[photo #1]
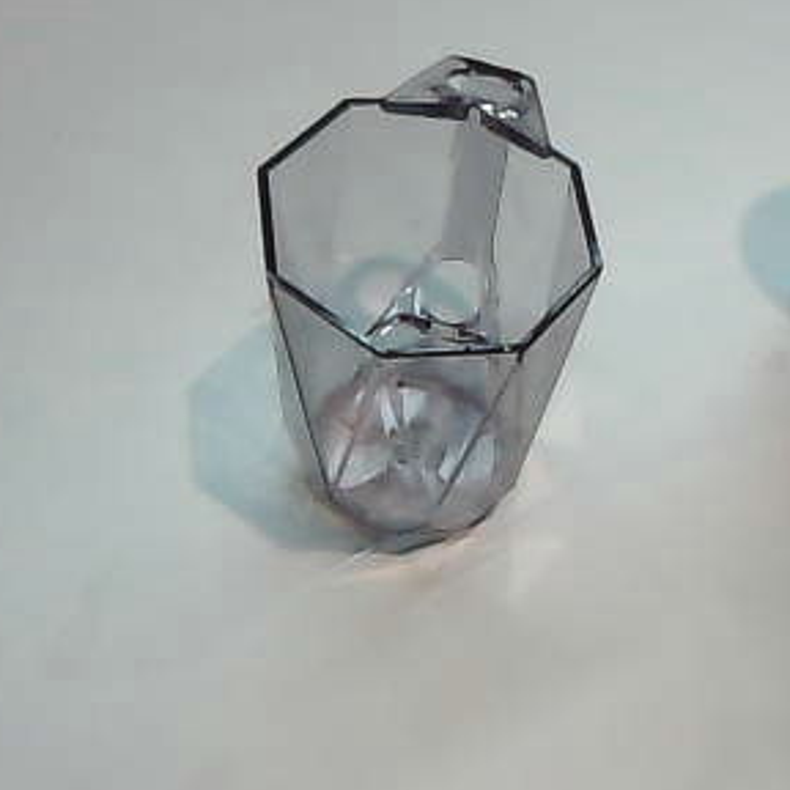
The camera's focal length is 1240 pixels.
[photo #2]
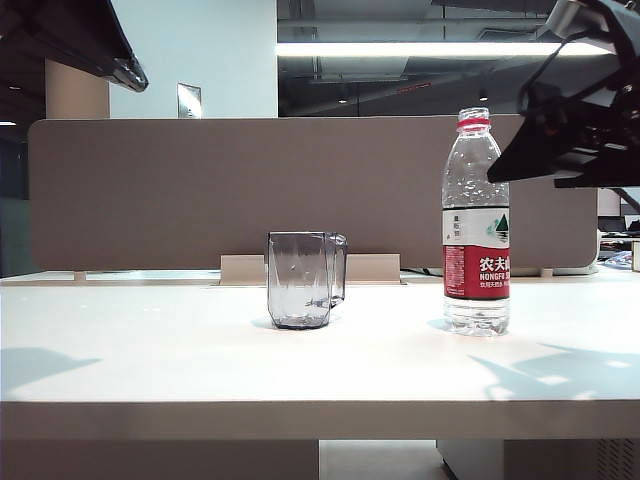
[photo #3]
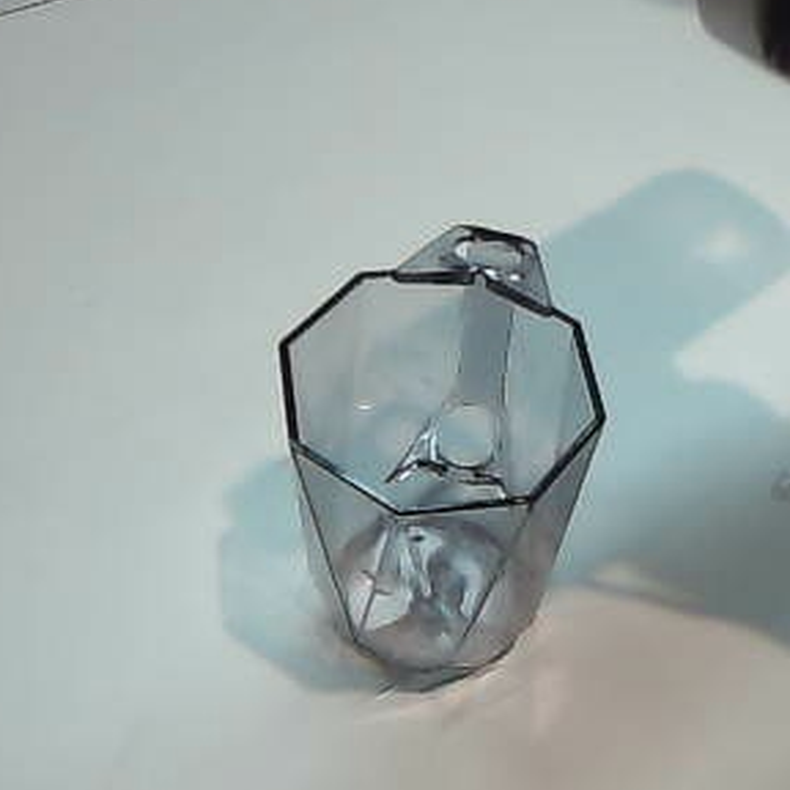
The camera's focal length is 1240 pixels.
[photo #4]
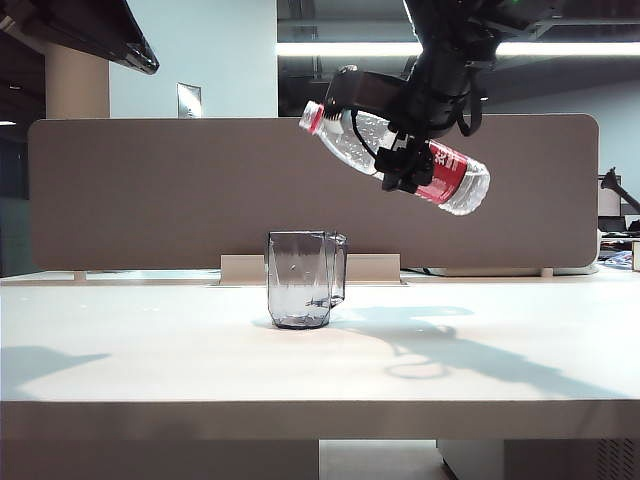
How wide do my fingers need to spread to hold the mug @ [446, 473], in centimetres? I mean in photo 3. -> About 7.6 centimetres
